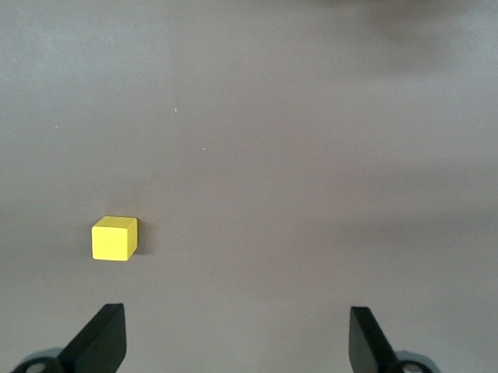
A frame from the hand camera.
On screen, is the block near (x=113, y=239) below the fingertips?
No.
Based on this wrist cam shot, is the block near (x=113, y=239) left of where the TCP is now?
Yes
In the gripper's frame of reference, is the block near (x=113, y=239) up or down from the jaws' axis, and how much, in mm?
You'd move 68 millimeters down.
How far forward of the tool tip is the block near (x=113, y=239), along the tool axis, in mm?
361 millimeters ahead.
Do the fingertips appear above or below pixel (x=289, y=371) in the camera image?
In the camera image, the fingertips are above pixel (x=289, y=371).
